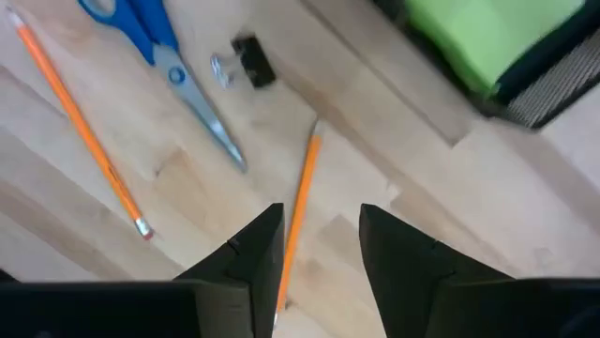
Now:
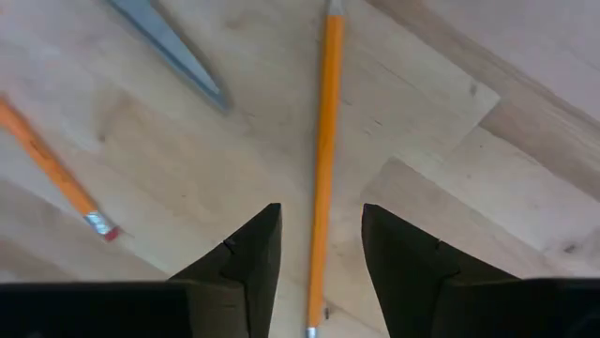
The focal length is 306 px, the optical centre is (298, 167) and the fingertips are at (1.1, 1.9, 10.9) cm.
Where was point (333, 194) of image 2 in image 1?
[301, 231]
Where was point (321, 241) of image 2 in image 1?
[289, 258]
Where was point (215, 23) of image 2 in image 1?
[245, 123]
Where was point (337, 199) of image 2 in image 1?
[303, 234]
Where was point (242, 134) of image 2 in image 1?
[250, 187]
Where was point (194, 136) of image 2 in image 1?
[220, 183]
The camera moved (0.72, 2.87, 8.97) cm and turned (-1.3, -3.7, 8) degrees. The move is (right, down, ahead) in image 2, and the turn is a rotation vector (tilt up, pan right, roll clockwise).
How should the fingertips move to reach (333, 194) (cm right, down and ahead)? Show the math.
In image 1: (301, 231)
Lens distortion: small
With the camera's turn undone = (301, 231) rotated by (1.3, 3.7, -8) degrees = (329, 222)
Shift in y = 222 − 194 = 28 px
Pixels from centre = 222 − 167 = 55 px
Depth = (focal length × move down − pixels from centre × move ahead) / shift = (306 × 2.87 − 55 × 8.97) / 28 = (878.22 − 493.35) / 28 = 384.87 / 28 = 13.7 cm
Right of the camera = (x − centre x) × depth / focal length = (333 − 298) × 13.7 / 306 = 1.6 cm
Down from the camera = (y − centre y) × depth / focal length = (194 − 167) × 13.7 / 306 = 1.2 cm
From the fingertips = (right, down, depth) − fingertips = (1.6, 1.2, 13.7) − (1.1, 1.9, 10.9) = (0.5, -0.7, 2.8) cm
Between the fingers? no
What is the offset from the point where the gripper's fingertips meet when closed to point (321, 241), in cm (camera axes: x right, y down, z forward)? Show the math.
In image 1: (289, 258)
Lens distortion: small
With the camera's turn undone = (289, 258) rotated by (1.3, 3.7, -8) degrees = (321, 250)
Shift in y = 250 − 241 = 9 px, too small to triangulate
Estimated depth ≈ 15.6 cm
Right of the camera = (x − centre x) × depth / focal length = (321 − 298) × 15.6 / 306 = 1.2 cm
Down from the camera = (y − centre y) × depth / focal length = (241 − 167) × 15.6 / 306 = 3.8 cm
From the fingertips = (right, down, depth) − fingertips = (1.2, 3.8, 15.6) − (1.1, 1.9, 10.9) = (0.1, 1.9, 4.7) cm
Between the fingers? no
